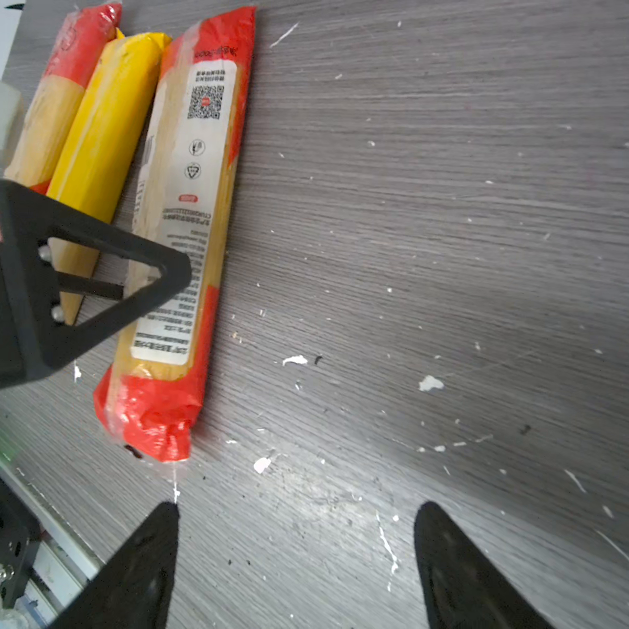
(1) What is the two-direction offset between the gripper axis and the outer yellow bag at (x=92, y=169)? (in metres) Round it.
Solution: left by 0.16 metres; up by 0.06 metres
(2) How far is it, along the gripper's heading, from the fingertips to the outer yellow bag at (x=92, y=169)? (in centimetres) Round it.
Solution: ~24 centimetres
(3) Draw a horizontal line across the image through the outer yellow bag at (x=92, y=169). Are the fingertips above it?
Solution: no
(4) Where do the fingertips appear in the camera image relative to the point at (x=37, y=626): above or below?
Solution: above
